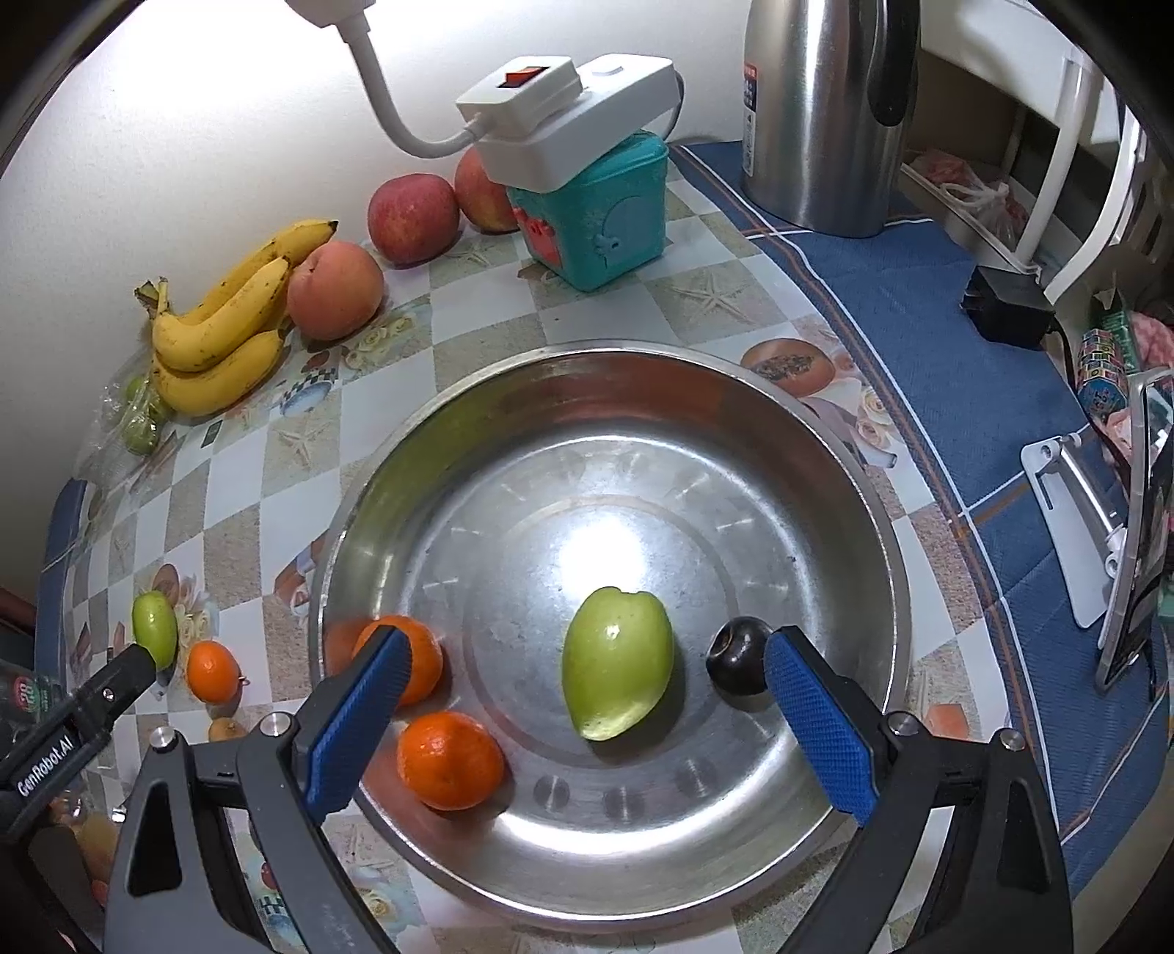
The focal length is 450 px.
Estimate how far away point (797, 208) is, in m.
0.249
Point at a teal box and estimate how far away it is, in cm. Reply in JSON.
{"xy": [593, 230], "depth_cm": 20.8}
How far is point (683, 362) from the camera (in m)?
0.180
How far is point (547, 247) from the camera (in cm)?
23.3
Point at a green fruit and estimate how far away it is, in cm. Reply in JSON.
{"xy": [617, 650], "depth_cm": 13.8}
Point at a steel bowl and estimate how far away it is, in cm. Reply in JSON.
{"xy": [564, 472], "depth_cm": 20.4}
